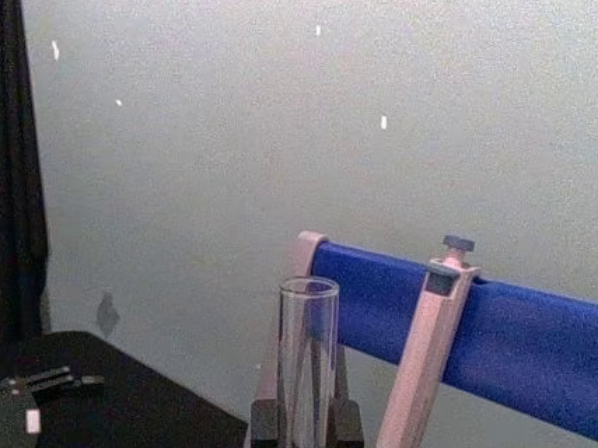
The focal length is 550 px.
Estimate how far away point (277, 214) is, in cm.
59.0
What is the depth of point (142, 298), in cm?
79.4
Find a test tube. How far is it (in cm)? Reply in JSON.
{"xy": [308, 297], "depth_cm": 13.9}
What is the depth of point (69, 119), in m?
0.870
